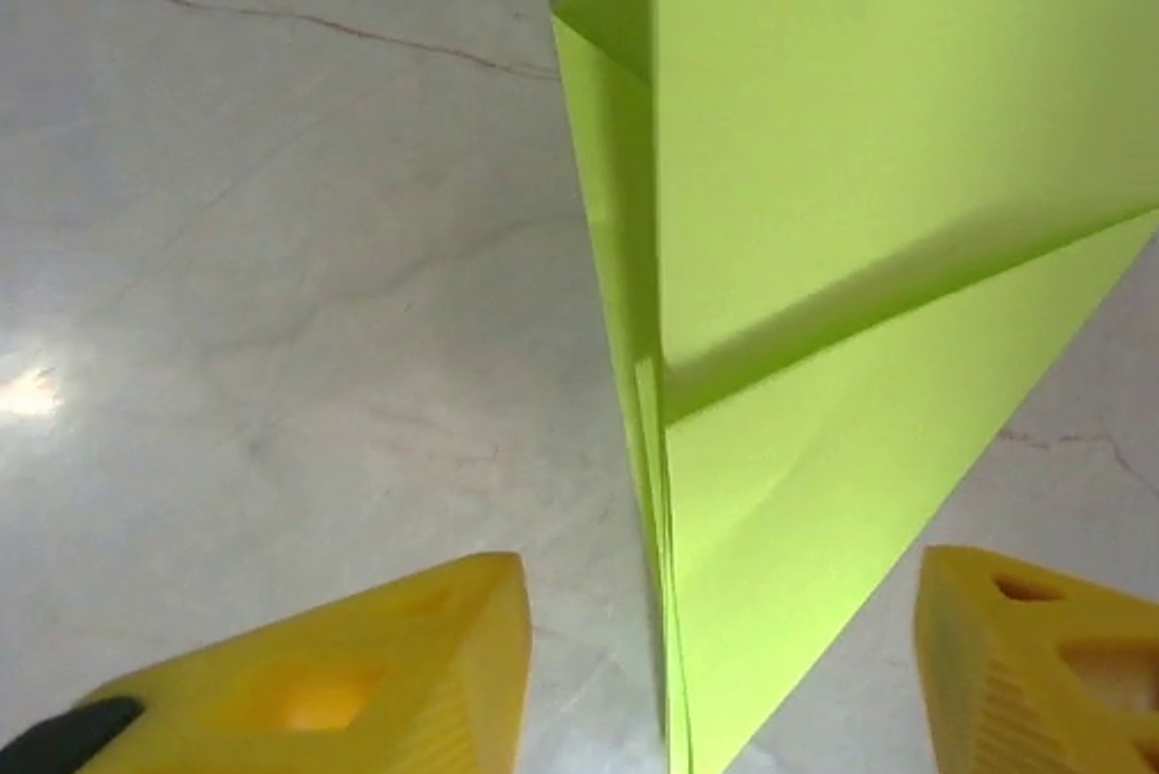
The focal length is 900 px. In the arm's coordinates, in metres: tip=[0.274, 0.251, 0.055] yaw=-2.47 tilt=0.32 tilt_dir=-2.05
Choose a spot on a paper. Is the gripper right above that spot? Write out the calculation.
Paper: at (882, 49)
Where the gripper would land: (637, 421)
Error right in the image ≈ 0.031 m
Error up in the image ≈ 0.052 m
Image right, in the arm's axes = (cos(yaw), sin(yaw)) = (cos(-2.47), sin(-2.47)) = (-0.783, -0.622)
Image up, in the arm's axes = (-sin(yaw), cos(yaw)) = (0.622, -0.783)
Move = error right × image right + error up × image up = 0.031 × (-0.783, -0.622) + 0.052 × (0.622, -0.783) = (0.008, -0.060) m
Goal = tip + move = (0.274, 0.251) + (0.008, -0.060) = (0.282, 0.191) m
Length of the move = √(0.008² + (-0.060)²) = 0.061 m
Lined up (within 0.02 m)? 0.061 ≥ 0.02, so no
